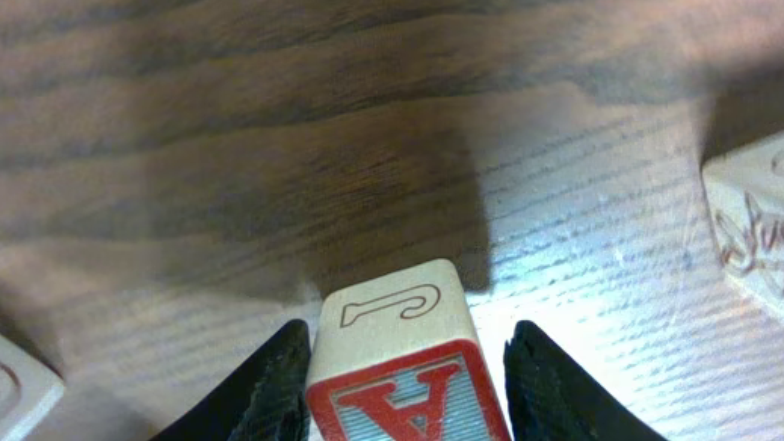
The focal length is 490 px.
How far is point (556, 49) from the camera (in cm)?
9.5
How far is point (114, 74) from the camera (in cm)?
9.3
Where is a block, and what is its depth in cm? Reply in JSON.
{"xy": [399, 384], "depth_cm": 7.9}
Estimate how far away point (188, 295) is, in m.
0.105
